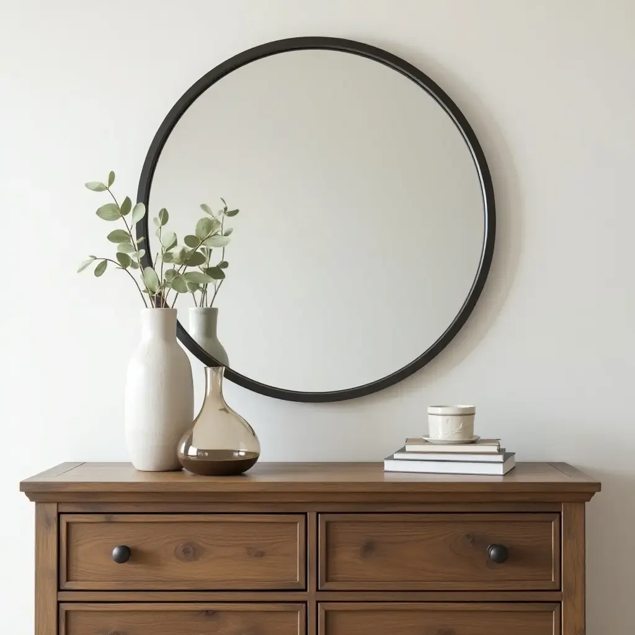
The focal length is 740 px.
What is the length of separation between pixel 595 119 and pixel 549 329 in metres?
0.56

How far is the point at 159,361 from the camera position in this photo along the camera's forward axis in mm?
1650

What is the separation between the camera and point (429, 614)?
58.6 inches

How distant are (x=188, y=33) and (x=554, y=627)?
1.67m

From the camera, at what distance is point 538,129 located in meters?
1.93

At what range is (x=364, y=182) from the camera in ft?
6.32

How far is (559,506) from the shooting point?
1.49 meters

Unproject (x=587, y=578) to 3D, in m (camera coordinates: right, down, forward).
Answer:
(0.68, 0.66, 1.88)

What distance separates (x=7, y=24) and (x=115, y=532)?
1.38 m

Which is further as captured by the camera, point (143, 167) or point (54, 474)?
point (143, 167)

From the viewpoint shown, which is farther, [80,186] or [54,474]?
[80,186]

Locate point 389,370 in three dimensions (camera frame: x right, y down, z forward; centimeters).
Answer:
(18, 14, 191)

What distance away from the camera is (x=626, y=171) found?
6.28ft

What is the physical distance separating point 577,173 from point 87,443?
4.77 ft

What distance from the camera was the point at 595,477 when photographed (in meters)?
1.89

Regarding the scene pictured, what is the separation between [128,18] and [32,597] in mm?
1535

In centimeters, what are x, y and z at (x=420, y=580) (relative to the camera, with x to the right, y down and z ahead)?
(21, 53, 149)

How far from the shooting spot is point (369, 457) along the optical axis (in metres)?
1.92

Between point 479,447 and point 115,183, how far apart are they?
1.15 meters

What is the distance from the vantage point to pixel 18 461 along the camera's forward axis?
1940 mm
